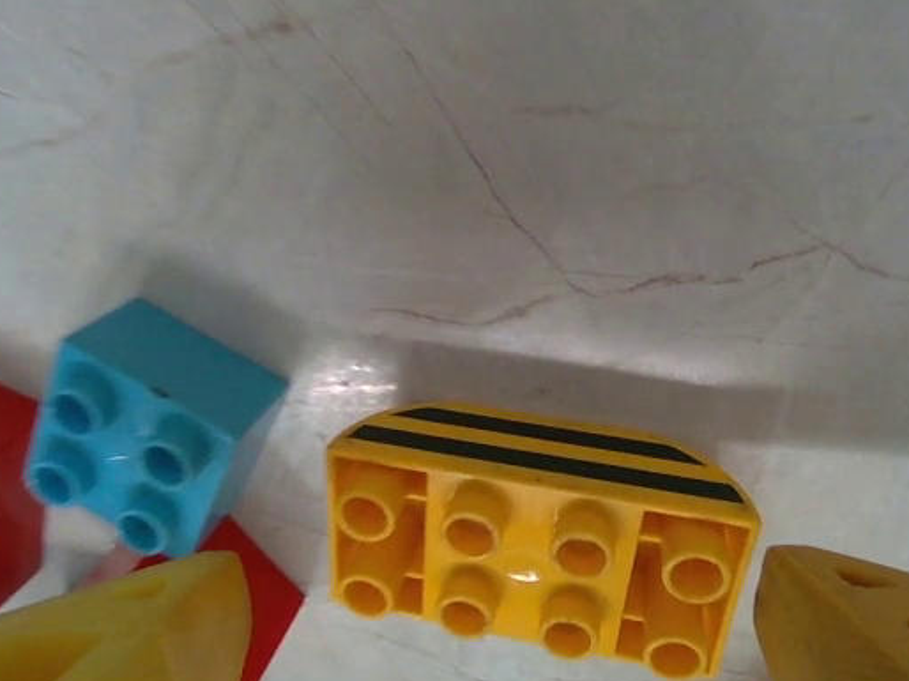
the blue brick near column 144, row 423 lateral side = left
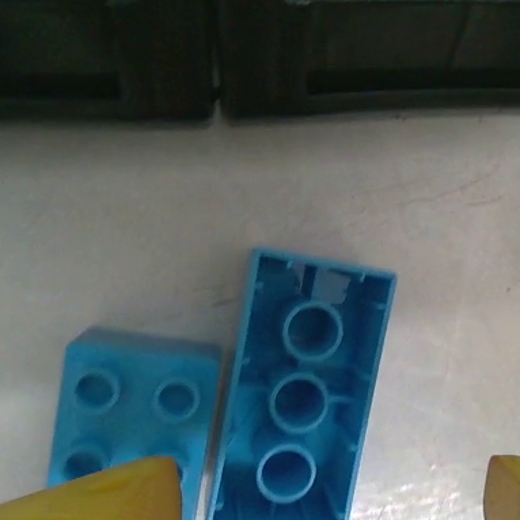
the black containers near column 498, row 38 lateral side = right
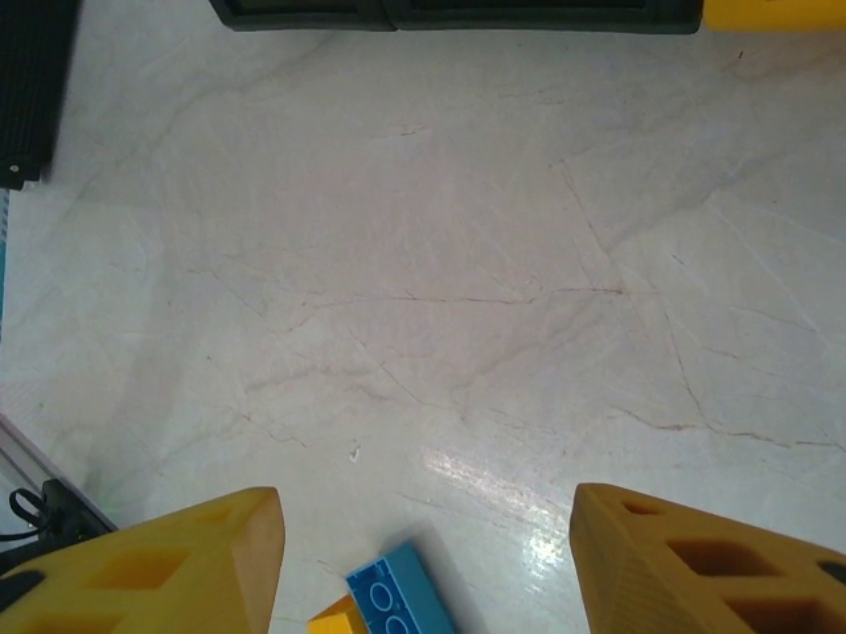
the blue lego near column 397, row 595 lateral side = left
